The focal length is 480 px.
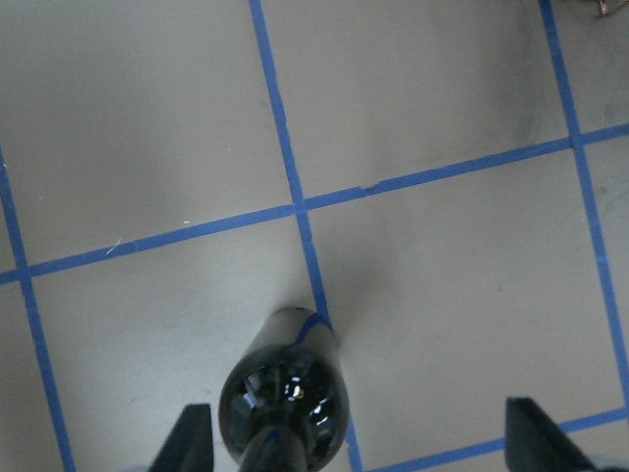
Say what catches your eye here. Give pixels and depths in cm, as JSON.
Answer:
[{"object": "bottle", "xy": [283, 405], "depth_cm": 24.0}]

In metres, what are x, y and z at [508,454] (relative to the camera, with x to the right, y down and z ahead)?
(0.058, 0.066, 0.143)

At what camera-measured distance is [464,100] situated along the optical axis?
16.03 inches

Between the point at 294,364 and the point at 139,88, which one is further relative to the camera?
the point at 139,88

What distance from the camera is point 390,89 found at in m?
0.407

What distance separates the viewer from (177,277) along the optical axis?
412mm

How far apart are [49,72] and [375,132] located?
28.2cm

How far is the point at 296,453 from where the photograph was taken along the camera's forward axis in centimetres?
20.9

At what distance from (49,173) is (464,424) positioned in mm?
416

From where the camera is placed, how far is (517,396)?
1.360ft

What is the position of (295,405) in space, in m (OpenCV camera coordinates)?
(-0.009, 0.085, 0.242)

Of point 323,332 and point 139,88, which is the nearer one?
point 323,332

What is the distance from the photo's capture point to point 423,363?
41.4cm

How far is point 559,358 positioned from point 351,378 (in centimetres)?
18.1

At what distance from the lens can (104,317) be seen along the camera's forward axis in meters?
0.414

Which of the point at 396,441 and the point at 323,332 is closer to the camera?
the point at 323,332

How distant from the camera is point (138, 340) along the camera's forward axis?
16.31 inches

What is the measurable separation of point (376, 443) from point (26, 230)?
1.152ft
